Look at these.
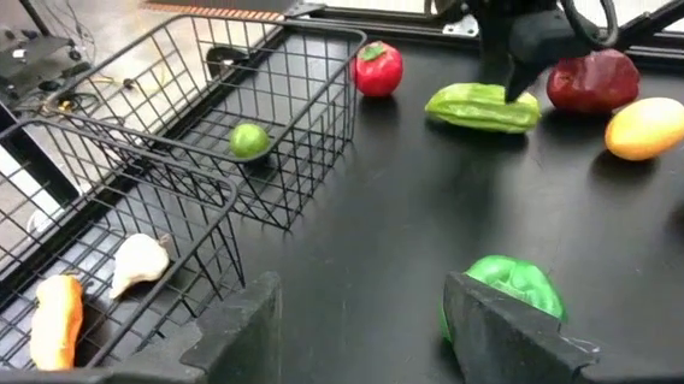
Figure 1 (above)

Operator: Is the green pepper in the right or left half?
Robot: right
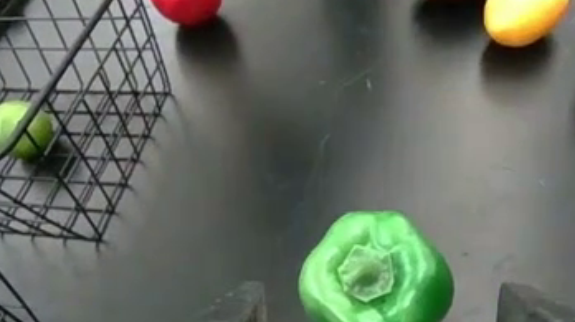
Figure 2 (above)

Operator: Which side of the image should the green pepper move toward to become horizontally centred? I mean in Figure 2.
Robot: left
